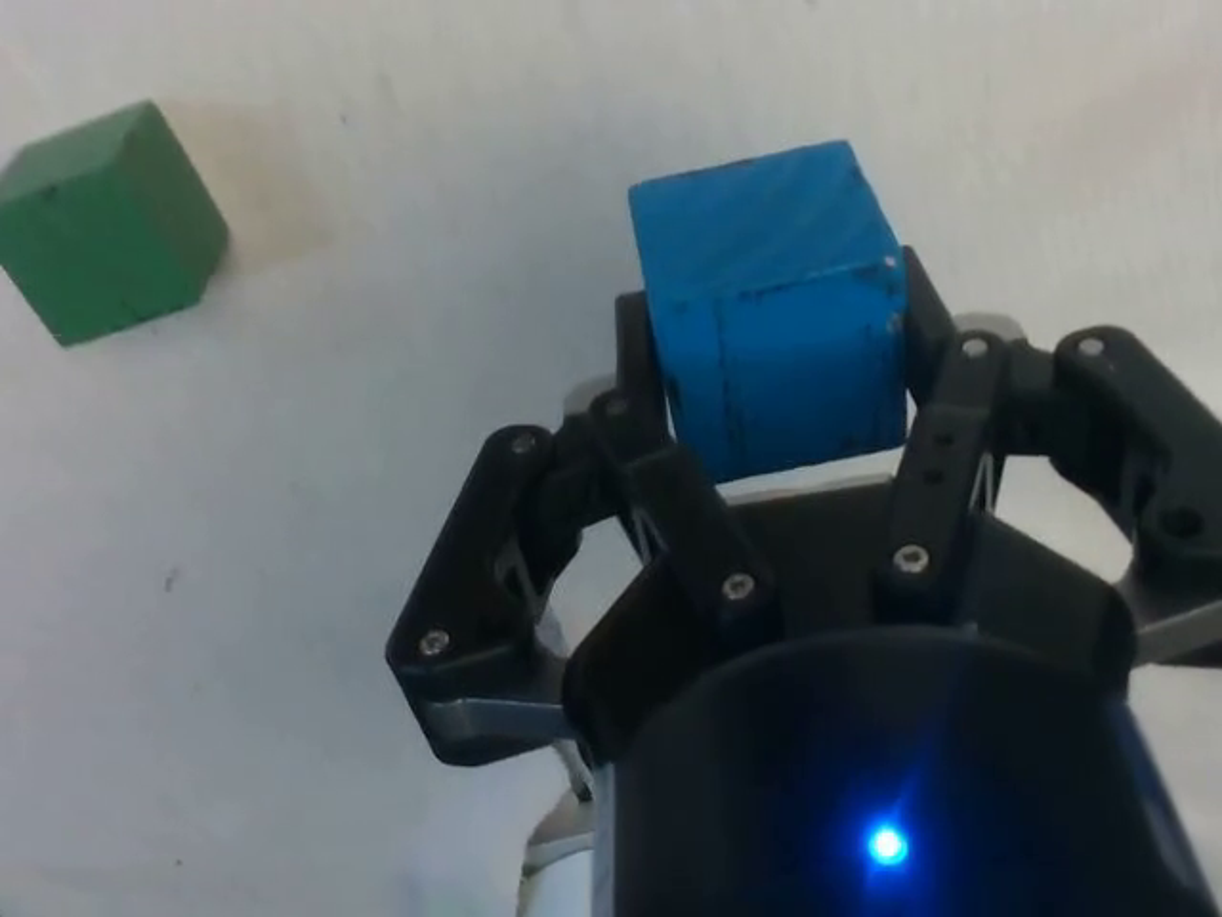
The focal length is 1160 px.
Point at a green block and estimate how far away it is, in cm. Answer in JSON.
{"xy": [111, 228], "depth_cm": 34.5}
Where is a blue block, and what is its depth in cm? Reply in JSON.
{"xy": [766, 342], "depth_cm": 19.2}
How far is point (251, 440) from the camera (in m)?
0.46
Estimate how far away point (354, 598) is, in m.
0.51
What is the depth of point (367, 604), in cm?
51.7
